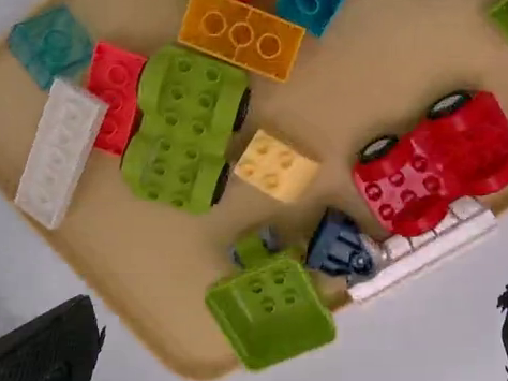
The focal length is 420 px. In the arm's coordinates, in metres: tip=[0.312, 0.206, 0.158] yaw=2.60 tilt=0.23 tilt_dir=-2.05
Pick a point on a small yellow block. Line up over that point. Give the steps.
Small yellow block: pixel (270, 165)
Where the gripper would land: (304, 162)
Offset right in the image ≈ -0.021 m
Offset up in the image ≈ -0.002 m
Image right, in the arm's axes = (cos(yaw), sin(yaw)) = (cos(2.60), sin(2.60)) = (-0.857, 0.516)
Image up, in the arm's axes = (-sin(yaw), cos(yaw)) = (-0.516, -0.857)
Move = offset right * image right + offset up * image up = -0.021 * (-0.857, 0.516) + (-0.002) * (-0.516, -0.857) = (0.019, -0.009) m
New position = tip + move = (0.312, 0.206) + (0.019, -0.009) = (0.331, 0.197) m
Distance to move = sqrt(0.019^2 + (-0.009)^2) = 0.021 m
Lined up already (within 0.02 m)? 0.021 >= 0.02, so no
